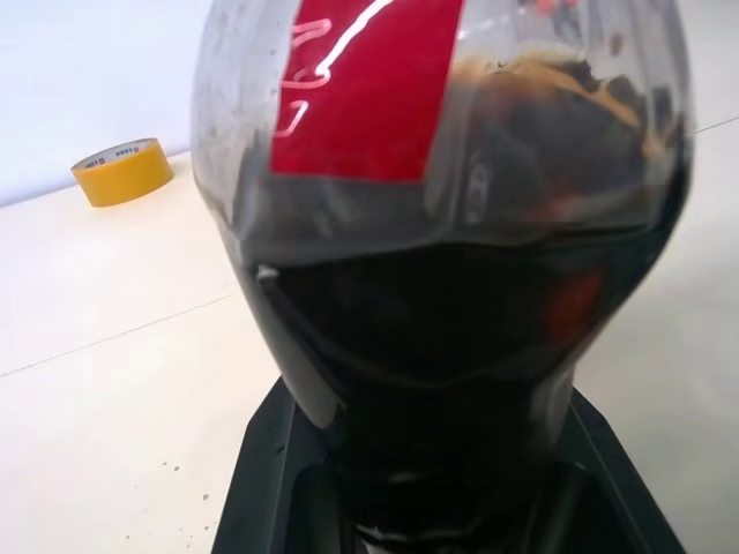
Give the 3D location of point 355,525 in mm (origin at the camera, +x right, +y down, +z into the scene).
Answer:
(-2, 35, 64)

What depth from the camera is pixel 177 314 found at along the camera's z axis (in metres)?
0.24

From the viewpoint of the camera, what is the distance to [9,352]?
246 mm

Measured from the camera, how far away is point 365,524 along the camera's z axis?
0.06 meters

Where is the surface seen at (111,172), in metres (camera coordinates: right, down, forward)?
(-0.244, -0.102, 0.422)

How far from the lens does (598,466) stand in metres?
0.06

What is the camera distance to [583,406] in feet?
0.24

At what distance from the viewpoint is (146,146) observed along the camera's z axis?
1.548ft

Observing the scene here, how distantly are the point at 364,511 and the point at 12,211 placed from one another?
1.941 feet

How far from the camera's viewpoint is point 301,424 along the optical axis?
0.221 feet

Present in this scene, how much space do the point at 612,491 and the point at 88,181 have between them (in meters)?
0.49

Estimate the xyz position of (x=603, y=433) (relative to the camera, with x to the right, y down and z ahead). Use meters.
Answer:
(0.037, 0.024, 0.070)

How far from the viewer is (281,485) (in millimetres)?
60

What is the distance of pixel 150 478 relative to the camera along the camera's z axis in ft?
0.51
